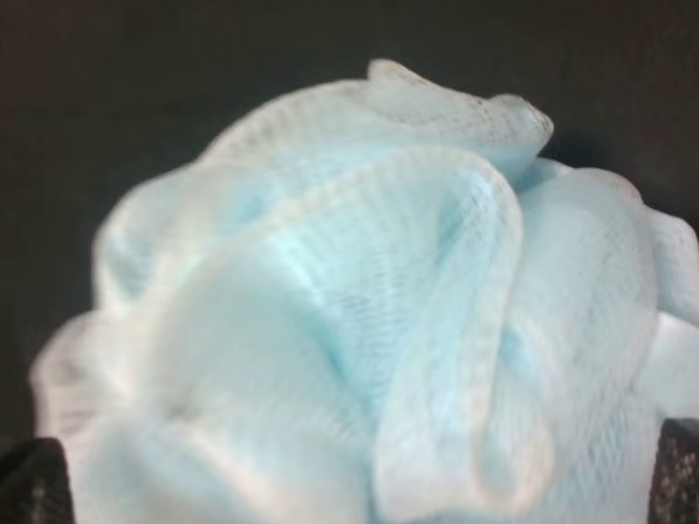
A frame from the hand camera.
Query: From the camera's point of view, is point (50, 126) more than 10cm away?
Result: Yes
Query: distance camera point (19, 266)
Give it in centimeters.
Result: 23cm
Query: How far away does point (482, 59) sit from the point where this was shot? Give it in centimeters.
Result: 22cm
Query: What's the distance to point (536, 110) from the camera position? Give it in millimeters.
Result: 222mm
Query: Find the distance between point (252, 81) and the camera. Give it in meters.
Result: 0.22m
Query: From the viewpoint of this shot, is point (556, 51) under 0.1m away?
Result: No
